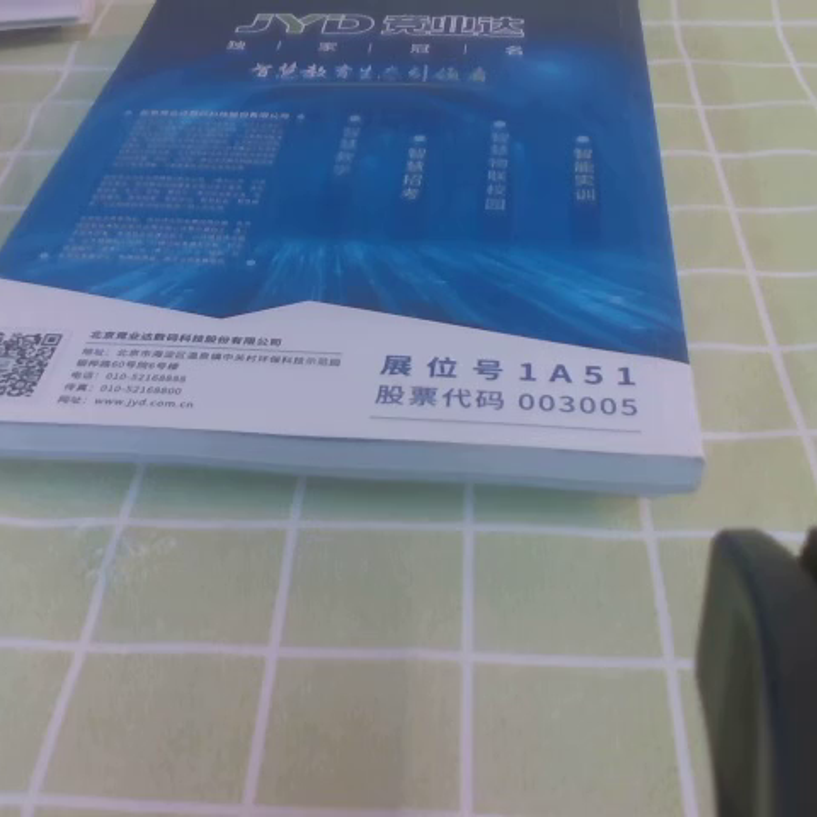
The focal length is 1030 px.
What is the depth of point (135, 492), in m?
0.294
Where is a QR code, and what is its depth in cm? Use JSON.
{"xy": [2, 365], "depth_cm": 29.0}
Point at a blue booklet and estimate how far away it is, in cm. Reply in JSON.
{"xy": [351, 237], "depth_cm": 32.6}
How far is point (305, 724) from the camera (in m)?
0.240
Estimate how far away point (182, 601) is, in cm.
26.6
